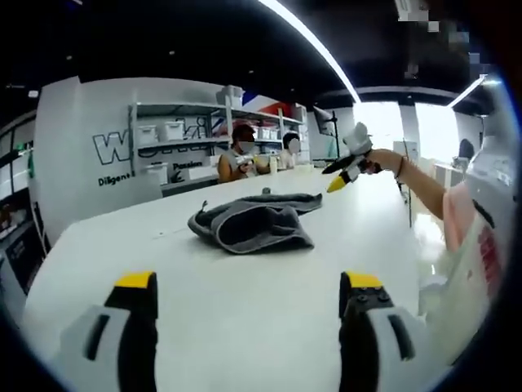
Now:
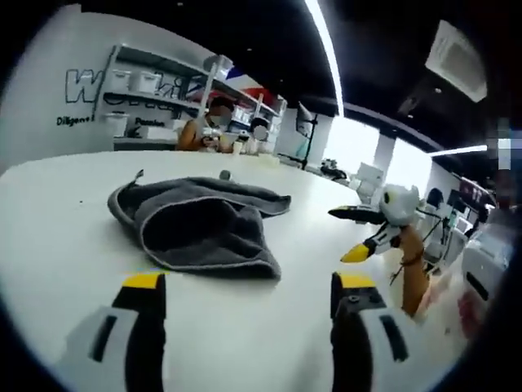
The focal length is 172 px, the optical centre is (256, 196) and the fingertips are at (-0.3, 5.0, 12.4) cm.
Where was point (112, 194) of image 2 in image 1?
[189, 219]
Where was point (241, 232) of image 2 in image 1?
[281, 223]
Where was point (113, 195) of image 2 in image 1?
[191, 219]
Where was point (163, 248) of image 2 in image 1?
[234, 242]
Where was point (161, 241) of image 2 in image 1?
[231, 238]
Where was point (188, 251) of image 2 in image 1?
[250, 240]
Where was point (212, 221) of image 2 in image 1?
[262, 220]
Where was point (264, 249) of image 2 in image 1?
[297, 229]
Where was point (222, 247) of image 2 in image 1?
[269, 234]
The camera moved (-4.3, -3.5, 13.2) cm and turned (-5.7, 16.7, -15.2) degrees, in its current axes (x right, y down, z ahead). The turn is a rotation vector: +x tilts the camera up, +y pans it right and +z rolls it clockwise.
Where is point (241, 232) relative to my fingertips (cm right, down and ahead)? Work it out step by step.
Same point in image 1: (281, 223)
Lens distortion: small
Without the rotation = (281, 223) rotated by (5.7, -16.7, 15.2) degrees = (225, 205)
Parallax in y = 205 - 232 = -27 px
Pixels from centre = 205 - 196 = 9 px
Depth = (focal length * move down - pixels from centre * move ahead) / parallax = (172 * (-3.5) - 9 * 13.2) / (-27) = (-602 - 118.8) / (-27) = -720.8 / (-27) = 26.7 cm
Right of the camera = (x - centre x) * depth / focal length = (241 - 256) * 26.7 / 172 = -2.3 cm
Down from the camera = (y - centre y) * depth / focal length = (232 - 196) * 26.7 / 172 = 5.6 cm
From the fingertips = (right, down, depth) - fingertips = (-2.3, 5.6, 26.7) - (-0.3, 5.0, 12.4) = (-2.0, 0.6, 14.3) cm
Between the fingers? no
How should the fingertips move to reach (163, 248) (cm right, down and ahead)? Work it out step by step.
Same point in image 1: (234, 242)
Lens distortion: too large to triangulate
Estimated depth ~ 20.5 cm
Right of the camera ~ -12.8 cm
Down from the camera ~ 7.2 cm
From the fingertips = (right, down, depth) - fingertips = (-12.8, 7.2, 20.5) - (-0.3, 5.0, 12.4) = (-12.5, 2.2, 8.1) cm
Between the fingers? no
